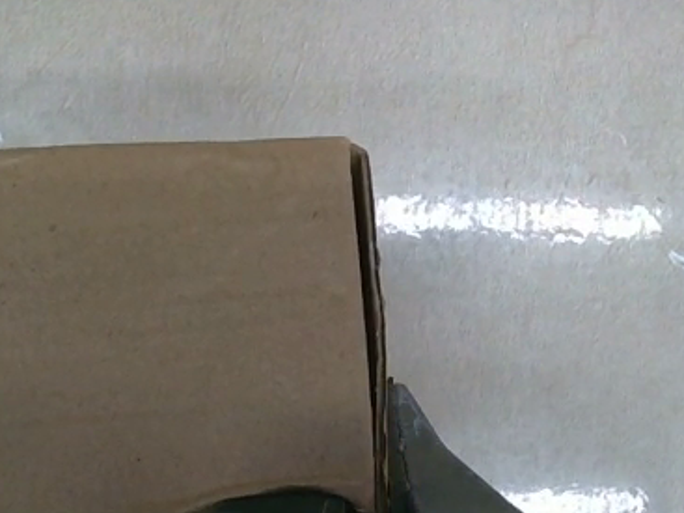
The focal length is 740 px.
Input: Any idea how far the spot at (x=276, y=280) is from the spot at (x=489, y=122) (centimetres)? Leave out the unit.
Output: 12.0
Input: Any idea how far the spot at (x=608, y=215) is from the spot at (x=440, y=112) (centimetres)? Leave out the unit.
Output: 5.5
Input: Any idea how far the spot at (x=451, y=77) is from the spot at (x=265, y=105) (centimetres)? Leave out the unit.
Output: 5.1
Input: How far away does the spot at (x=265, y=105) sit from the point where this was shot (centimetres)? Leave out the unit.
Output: 20.2
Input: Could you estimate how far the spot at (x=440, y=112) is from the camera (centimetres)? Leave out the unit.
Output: 20.3
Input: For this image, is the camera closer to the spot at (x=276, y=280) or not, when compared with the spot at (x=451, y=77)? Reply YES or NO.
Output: YES
